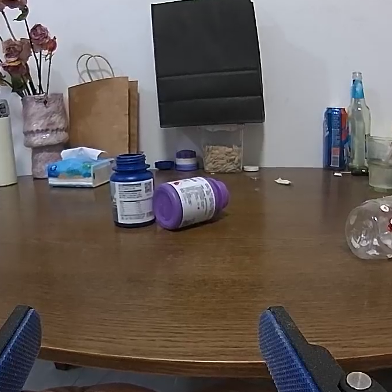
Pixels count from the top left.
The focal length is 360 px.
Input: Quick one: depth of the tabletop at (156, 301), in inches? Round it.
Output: 12 in
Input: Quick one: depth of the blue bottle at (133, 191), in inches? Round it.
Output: 19 in
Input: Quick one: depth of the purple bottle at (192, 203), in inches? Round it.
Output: 18 in
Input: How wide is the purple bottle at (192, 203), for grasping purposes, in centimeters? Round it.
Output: 7 cm
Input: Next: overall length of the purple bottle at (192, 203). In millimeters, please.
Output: 106 mm
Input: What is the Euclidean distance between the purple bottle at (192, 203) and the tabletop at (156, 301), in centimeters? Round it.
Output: 19 cm
